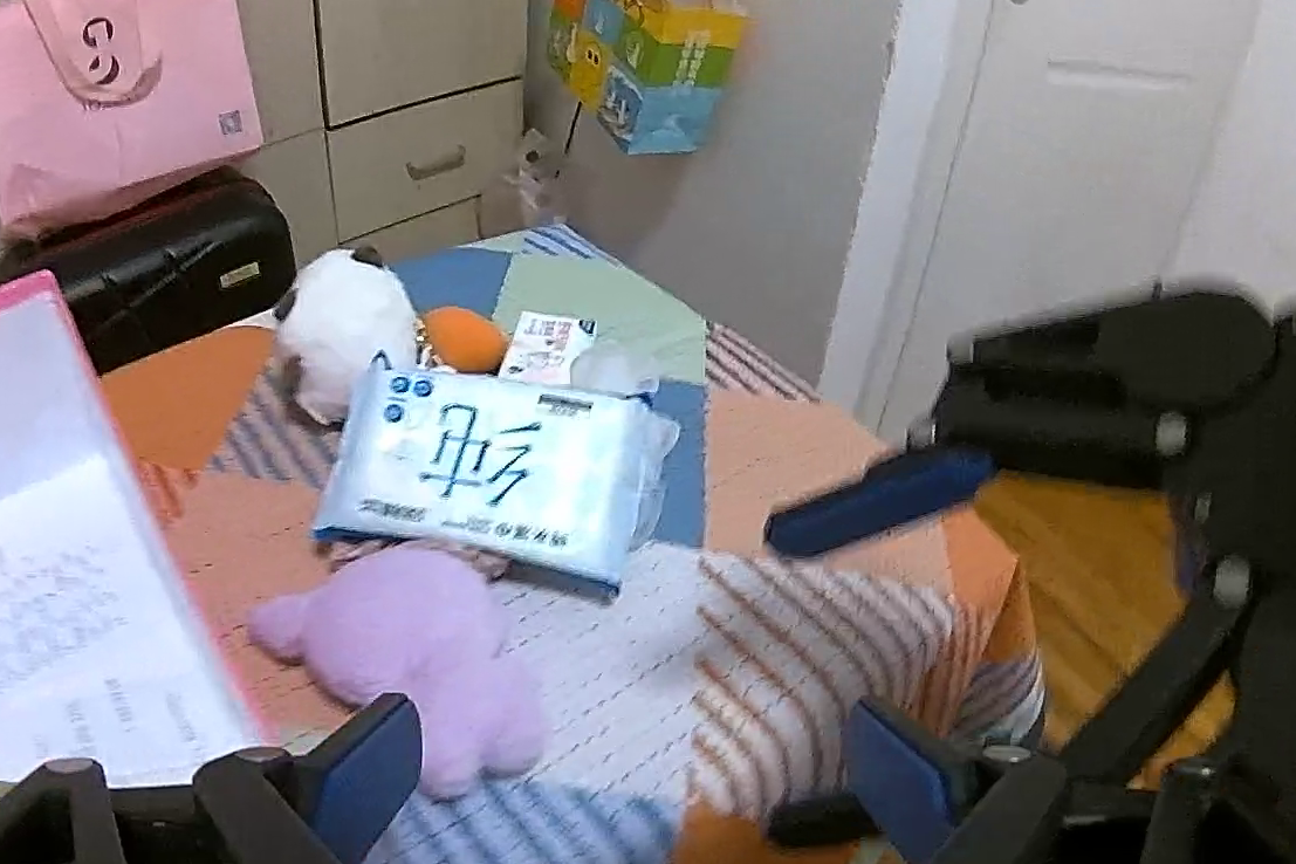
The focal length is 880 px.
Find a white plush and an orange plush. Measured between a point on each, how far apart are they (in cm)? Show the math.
White plush: pixel (347, 313), depth ≈ 38.3 cm
Orange plush: pixel (464, 340), depth ≈ 42.2 cm
Offset across the image ≈ 4.9 cm
Depth offset = 42.2 - 38.3 = 3.9 cm
Straight-line distance = √(offset across the image² + depth offset²) = √(4.9² + 3.9²) = 6.3 cm
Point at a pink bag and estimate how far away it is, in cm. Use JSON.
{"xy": [112, 86], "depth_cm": 73.0}
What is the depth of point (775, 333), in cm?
106.6
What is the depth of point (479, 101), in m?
1.217
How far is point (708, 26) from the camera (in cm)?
84.3
